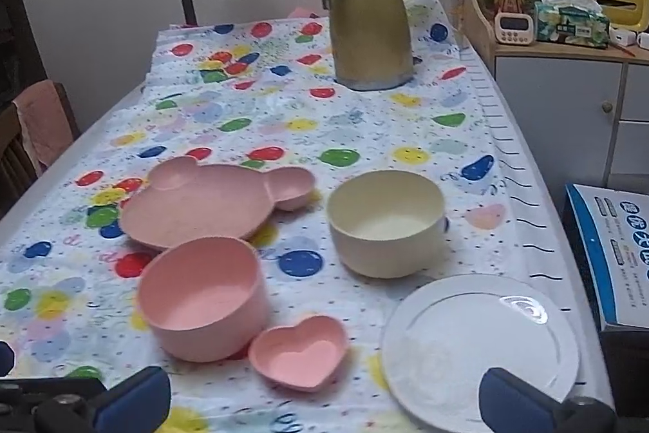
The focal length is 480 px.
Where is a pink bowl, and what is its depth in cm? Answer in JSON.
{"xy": [202, 299], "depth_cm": 43.7}
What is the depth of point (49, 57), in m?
1.22
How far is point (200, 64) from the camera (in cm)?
95.8
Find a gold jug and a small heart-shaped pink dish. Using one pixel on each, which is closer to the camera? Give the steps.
Gold jug: pixel (370, 37), depth ≈ 72.1 cm
Small heart-shaped pink dish: pixel (299, 357), depth ≈ 37.9 cm
Compare the depths: 37.9 < 72.1
Answer: small heart-shaped pink dish
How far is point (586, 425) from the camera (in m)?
0.08
